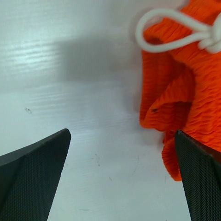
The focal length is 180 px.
L/R of the white drawstring bow at (212, 29) w.r.t. gripper:
right
L/R of the gathered waistband at (212, 101) w.r.t. gripper:
right
